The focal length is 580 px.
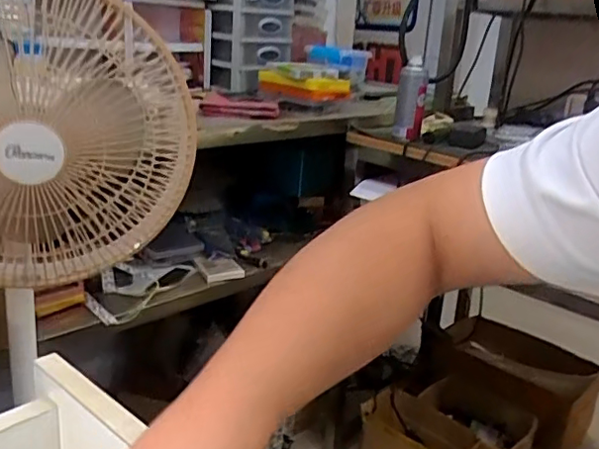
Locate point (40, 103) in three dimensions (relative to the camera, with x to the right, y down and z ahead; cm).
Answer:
(-26.7, -12.5, 59.5)

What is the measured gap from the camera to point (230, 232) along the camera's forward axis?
1123mm

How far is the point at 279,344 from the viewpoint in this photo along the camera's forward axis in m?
0.29

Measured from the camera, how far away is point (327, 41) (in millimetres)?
1378

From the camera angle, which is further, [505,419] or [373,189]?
[505,419]

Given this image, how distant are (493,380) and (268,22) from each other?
0.96 meters

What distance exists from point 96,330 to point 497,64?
1.05 metres

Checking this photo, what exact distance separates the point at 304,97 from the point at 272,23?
223mm

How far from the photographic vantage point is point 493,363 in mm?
1447

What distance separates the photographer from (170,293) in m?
0.93

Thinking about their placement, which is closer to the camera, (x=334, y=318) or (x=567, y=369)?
(x=334, y=318)

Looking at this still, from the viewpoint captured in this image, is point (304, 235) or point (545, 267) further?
point (304, 235)

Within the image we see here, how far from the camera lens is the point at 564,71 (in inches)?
55.04

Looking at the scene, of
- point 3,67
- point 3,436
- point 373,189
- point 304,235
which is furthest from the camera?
point 304,235

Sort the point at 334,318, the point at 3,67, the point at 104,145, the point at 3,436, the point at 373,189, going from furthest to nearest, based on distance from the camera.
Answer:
1. the point at 373,189
2. the point at 104,145
3. the point at 3,67
4. the point at 3,436
5. the point at 334,318

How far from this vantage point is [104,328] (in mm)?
831

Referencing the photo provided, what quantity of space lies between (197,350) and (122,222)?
0.85 m

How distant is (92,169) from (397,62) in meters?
1.75

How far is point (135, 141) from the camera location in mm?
581

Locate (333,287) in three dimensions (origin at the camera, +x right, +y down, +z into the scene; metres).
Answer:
(0.018, 0.034, 0.308)

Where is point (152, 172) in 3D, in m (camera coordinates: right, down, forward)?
(-0.158, -0.056, 0.621)

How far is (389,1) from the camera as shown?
1994 millimetres

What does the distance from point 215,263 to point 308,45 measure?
1.894 ft
